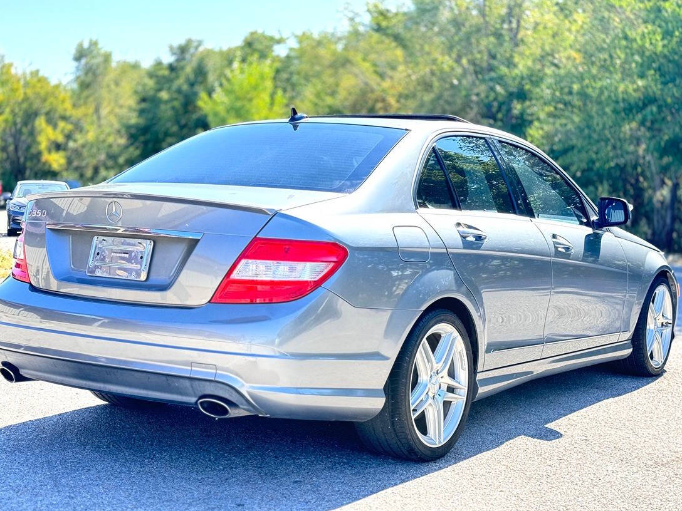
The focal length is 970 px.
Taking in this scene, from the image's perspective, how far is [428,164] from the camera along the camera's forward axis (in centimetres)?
496

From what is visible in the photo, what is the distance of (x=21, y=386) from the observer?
5.95 meters

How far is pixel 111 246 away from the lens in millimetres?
4234

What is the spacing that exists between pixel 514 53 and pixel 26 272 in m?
28.5

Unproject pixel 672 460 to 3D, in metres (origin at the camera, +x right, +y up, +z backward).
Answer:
(1.69, -1.05, -4.95)

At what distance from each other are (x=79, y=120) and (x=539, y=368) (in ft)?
169

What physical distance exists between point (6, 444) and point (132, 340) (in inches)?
43.6

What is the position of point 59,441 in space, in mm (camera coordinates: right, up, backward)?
(-1381, -916, -4709)

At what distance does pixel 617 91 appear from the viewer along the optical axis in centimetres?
2267

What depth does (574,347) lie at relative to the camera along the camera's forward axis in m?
6.01

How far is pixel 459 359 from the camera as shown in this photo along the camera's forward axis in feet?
15.9

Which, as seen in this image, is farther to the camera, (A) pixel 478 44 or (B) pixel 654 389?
(A) pixel 478 44

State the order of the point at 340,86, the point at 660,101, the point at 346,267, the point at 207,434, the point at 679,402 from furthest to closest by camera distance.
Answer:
the point at 340,86 → the point at 660,101 → the point at 679,402 → the point at 207,434 → the point at 346,267

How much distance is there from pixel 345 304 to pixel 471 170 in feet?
5.20

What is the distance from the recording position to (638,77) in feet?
74.3

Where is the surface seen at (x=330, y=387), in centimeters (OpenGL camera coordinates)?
(-5, -56, -408)

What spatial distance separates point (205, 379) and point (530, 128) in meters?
24.6

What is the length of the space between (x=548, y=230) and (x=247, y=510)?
2.76 metres

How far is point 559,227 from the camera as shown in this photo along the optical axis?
5.94 m

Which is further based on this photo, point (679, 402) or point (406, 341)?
point (679, 402)

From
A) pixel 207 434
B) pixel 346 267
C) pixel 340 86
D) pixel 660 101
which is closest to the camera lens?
pixel 346 267

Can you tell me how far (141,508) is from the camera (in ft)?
12.4

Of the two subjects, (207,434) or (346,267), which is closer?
(346,267)
